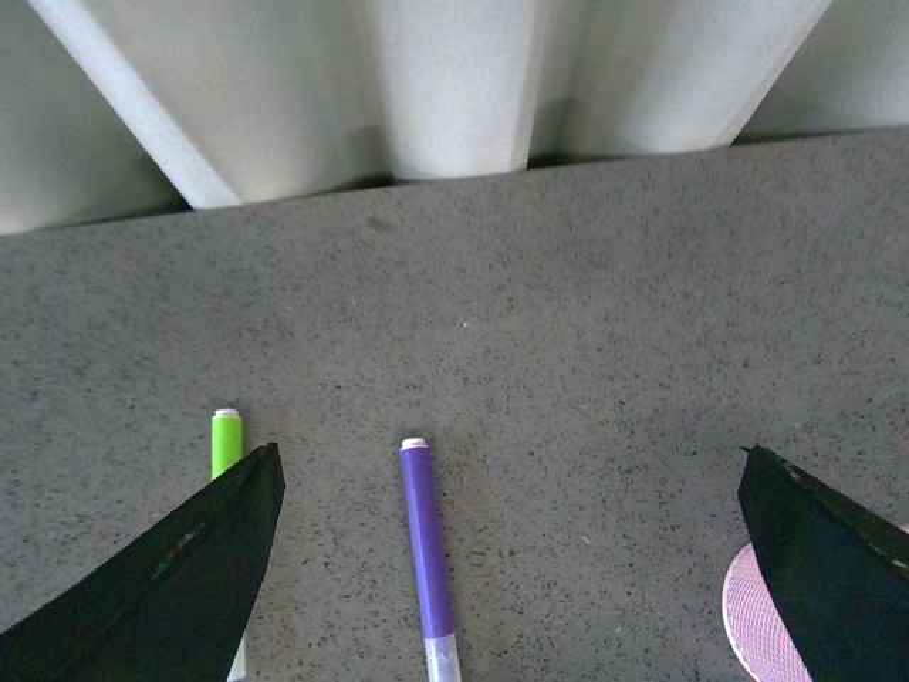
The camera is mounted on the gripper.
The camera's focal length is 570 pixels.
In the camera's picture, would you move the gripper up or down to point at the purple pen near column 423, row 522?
Down.
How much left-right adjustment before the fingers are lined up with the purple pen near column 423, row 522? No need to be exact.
24 mm to the left.
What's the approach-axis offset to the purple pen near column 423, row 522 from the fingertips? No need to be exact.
126 mm.
